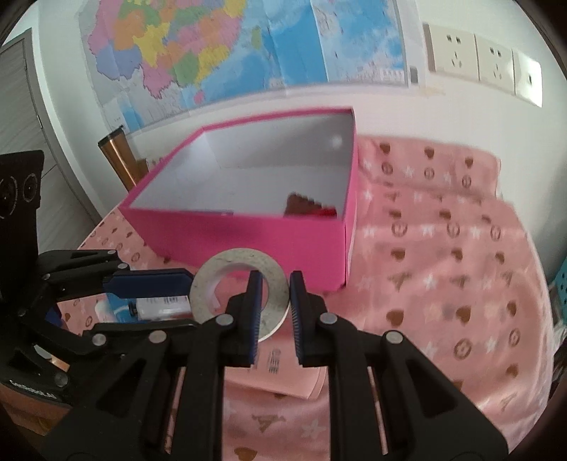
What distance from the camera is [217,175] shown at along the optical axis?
0.445 m

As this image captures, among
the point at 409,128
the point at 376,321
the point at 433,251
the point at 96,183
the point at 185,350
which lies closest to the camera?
the point at 185,350

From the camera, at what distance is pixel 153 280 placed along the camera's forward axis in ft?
0.370

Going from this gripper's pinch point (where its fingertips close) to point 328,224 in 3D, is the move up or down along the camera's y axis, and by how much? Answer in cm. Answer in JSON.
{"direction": "up", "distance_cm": 3.6}

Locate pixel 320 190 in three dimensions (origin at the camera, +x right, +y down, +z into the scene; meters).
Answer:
(0.070, -0.049, 0.325)

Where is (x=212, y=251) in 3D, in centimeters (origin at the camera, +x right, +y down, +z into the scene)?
(-6.6, 3.0, 22.4)

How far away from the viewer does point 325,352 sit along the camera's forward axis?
0.067m

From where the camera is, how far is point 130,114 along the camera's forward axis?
503mm

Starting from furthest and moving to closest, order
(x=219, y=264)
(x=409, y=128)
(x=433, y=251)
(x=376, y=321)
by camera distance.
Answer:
(x=409, y=128), (x=433, y=251), (x=376, y=321), (x=219, y=264)

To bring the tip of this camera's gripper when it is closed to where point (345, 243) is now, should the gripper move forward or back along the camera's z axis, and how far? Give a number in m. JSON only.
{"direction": "forward", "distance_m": 0.020}

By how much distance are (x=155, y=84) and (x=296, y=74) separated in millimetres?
363

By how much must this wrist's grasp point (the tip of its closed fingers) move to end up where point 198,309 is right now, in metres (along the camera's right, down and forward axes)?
(-0.045, 0.014, -0.016)

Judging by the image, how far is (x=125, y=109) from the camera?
49.5 cm

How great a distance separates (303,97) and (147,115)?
0.450 m

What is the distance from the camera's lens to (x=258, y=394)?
146 mm

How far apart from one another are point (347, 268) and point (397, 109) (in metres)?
0.277

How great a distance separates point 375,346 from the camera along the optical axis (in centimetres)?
6.5

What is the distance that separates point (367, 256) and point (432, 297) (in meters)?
0.089

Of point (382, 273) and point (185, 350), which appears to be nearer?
point (185, 350)

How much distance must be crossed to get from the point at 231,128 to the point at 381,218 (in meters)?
0.302

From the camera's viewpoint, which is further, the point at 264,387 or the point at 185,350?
the point at 264,387

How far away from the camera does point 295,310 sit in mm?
87

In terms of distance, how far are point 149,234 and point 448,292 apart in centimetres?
36.8

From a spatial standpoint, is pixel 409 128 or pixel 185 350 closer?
pixel 185 350

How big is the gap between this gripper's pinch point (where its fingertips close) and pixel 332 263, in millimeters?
62

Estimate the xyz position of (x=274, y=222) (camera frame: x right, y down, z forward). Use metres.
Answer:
(-0.001, 0.000, 0.156)

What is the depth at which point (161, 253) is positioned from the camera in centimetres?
29.9
